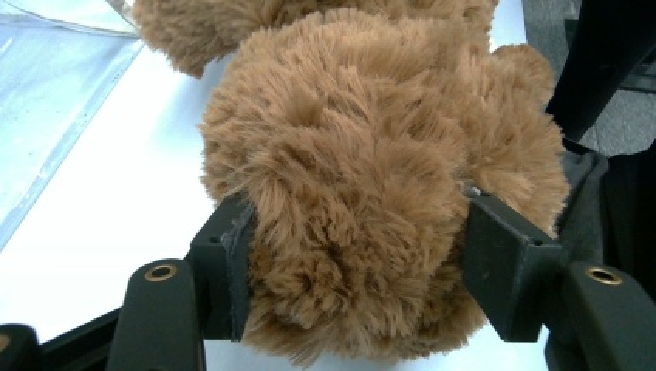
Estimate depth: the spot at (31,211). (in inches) Around 7.8 in.
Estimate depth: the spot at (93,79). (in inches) Around 9.7 in.
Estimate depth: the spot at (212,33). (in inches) Around 6.8 in.
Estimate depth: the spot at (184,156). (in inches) Around 8.4 in.
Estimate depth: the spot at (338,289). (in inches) Around 3.2 in.
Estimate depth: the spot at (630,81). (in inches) Around 41.2 in.
